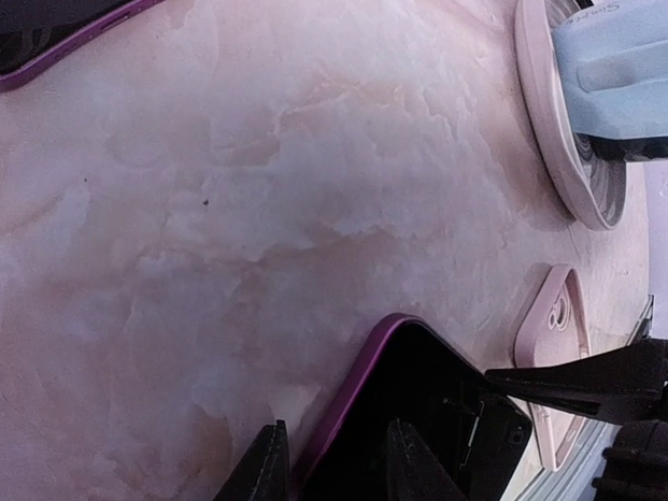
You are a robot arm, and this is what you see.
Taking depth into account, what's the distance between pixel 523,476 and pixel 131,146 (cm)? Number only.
27.2

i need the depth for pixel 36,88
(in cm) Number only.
6.1

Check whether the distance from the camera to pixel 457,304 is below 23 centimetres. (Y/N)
Y

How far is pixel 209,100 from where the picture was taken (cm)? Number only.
8.6

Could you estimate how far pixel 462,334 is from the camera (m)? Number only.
0.146

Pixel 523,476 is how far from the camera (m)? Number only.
0.198

